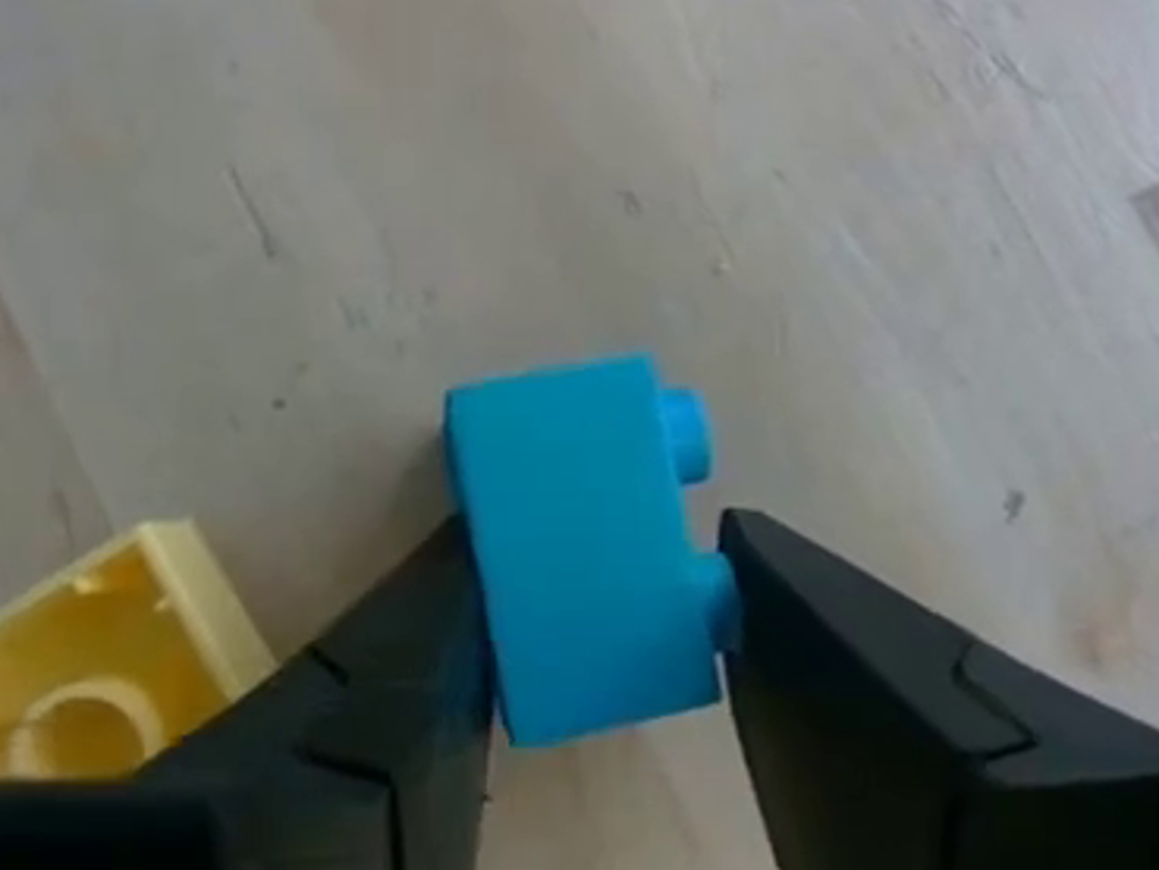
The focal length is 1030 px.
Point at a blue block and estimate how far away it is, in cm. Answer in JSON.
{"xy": [573, 444], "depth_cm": 9.1}
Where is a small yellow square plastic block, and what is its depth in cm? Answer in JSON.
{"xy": [70, 686], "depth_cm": 9.6}
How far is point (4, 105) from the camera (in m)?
0.123
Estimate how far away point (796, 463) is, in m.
0.125
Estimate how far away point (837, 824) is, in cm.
7.6
